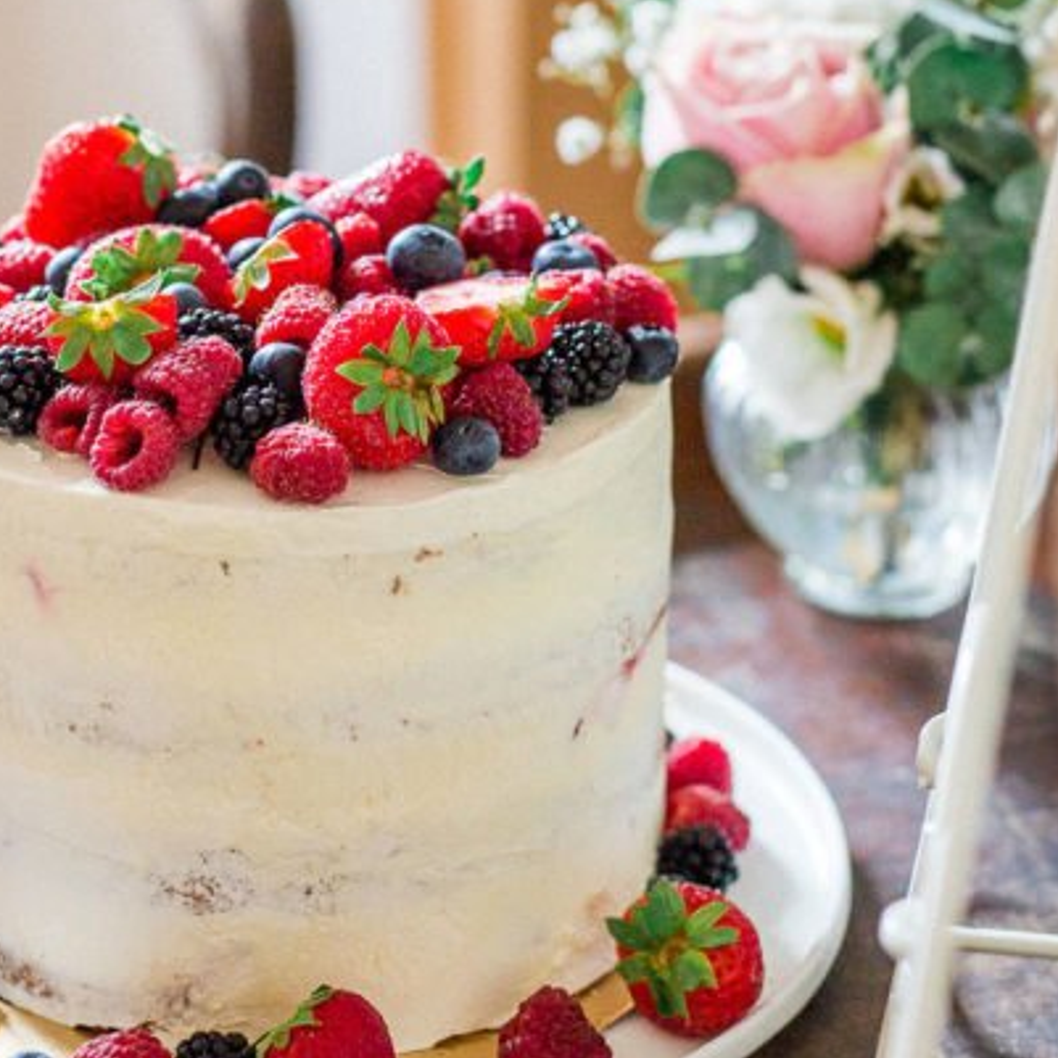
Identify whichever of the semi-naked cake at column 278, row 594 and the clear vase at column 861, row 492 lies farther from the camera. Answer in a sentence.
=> The clear vase is the farther one.
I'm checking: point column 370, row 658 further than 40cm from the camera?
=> yes
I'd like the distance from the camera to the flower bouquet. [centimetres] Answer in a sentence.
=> It's about 118.9cm away.
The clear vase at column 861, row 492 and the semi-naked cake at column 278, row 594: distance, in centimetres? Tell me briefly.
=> Roughly 29.7cm.
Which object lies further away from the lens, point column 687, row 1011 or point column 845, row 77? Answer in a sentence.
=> That would be point column 845, row 77.
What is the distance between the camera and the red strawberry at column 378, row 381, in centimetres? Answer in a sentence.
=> It's 99.3cm away.
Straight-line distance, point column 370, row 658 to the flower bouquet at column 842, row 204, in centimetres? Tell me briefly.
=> ~25.6cm
